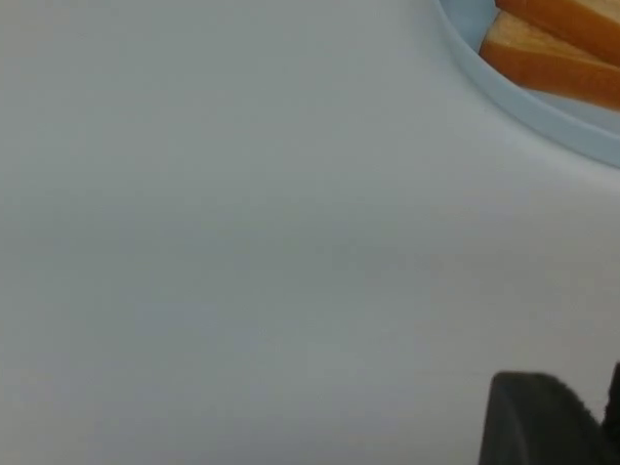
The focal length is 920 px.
<question>For this image, determine the depth of pixel (176,309). (in metres) Format: JSON</question>
<answer>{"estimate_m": 0.269}</answer>
<question>Please identify which of pixel (235,128) and pixel (149,331) is nearest the camera. Format: JSON</question>
<answer>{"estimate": "pixel (149,331)"}</answer>
<question>How big is the depth gap between pixel (224,50) and pixel (72,371) in metres? Format: JSON</question>
<answer>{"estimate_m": 0.097}</answer>
<question>what is distance of pixel (78,121) to the camera
(in metres) Format: JSON</question>
<answer>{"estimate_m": 0.320}</answer>
<question>is pixel (361,399) closer than 0.2 m to the camera
Format: JSON</question>
<answer>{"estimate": false}</answer>
